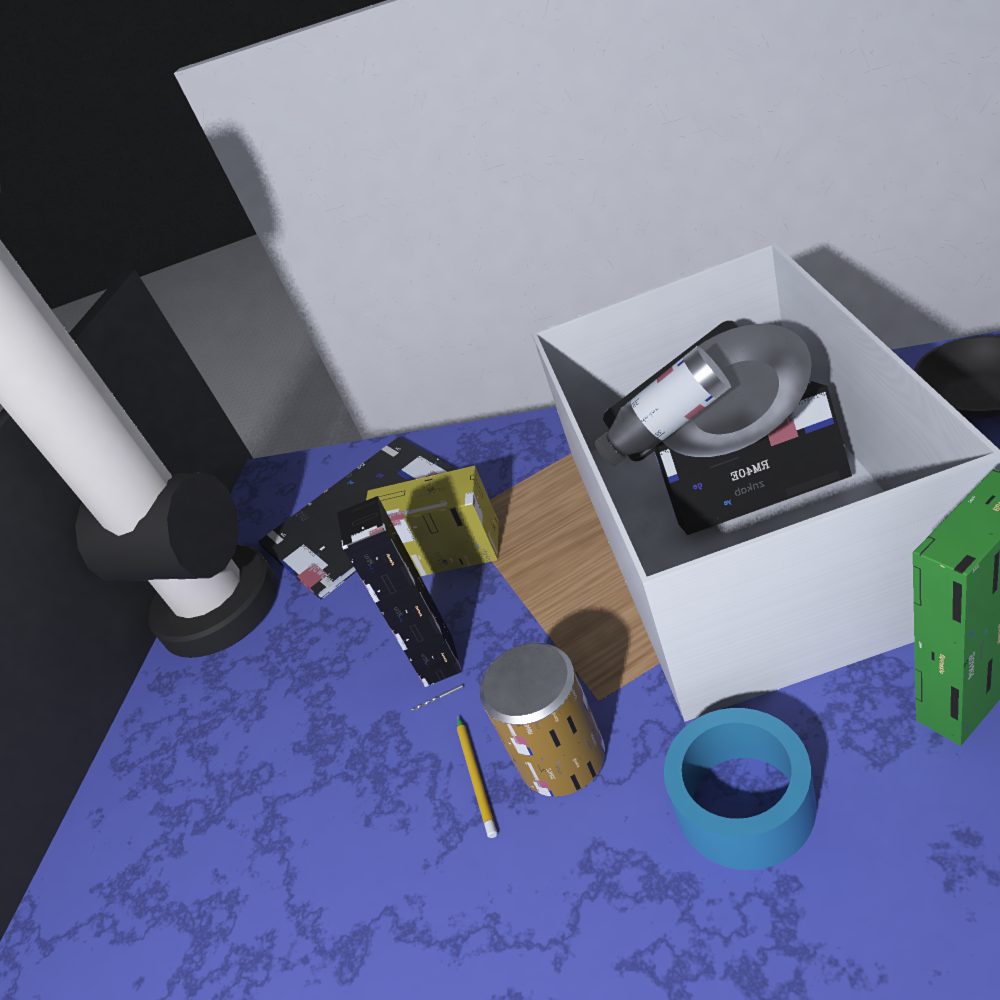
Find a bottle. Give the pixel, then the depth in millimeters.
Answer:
(663, 406), 792 millimeters

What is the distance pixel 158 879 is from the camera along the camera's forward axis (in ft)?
2.56

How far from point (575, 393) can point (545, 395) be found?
1.831 ft

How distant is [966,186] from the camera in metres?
1.21

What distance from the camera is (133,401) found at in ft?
3.42

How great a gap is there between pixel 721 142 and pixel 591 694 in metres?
0.80

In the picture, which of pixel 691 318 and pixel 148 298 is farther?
pixel 148 298

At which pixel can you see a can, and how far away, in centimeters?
(543,718), 65.2 centimeters

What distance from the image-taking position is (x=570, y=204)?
129.4 centimetres

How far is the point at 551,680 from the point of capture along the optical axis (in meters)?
0.67

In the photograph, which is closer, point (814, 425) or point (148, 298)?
point (814, 425)

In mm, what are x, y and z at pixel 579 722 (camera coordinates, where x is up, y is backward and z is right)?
(-167, -681, 60)

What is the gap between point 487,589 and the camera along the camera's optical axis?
36.18 inches

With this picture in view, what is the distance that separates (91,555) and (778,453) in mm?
685

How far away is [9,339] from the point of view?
75.4cm

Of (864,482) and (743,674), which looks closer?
(743,674)

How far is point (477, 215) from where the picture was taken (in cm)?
132.4

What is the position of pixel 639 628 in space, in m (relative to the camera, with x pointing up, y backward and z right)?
(-0.117, -0.821, 0.127)

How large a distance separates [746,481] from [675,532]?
0.285 ft
